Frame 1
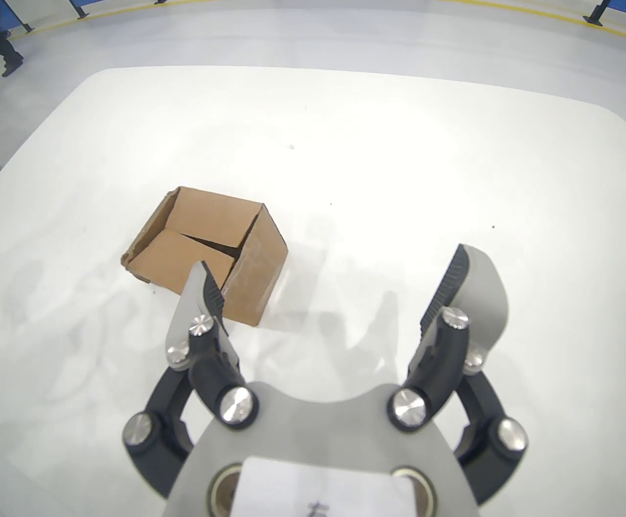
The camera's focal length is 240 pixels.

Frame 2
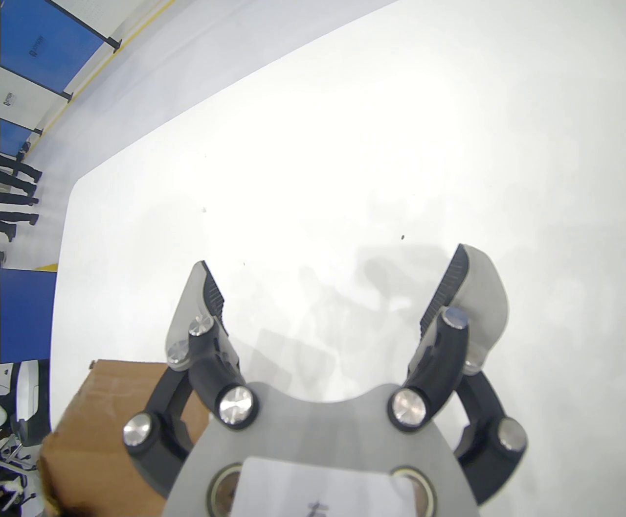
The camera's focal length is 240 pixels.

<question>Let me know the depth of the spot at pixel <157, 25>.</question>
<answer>Roughly 85.4 inches.</answer>
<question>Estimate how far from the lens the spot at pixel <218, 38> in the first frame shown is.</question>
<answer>Roughly 73.1 inches.</answer>
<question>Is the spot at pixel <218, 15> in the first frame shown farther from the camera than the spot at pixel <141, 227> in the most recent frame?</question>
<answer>Yes.</answer>
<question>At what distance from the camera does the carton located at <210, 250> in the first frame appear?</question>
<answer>Roughly 6.4 inches.</answer>
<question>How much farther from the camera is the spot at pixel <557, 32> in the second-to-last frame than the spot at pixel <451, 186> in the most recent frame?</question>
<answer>53.5 inches.</answer>
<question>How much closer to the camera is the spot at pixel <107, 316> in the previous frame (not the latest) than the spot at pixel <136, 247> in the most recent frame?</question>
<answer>5.8 inches.</answer>
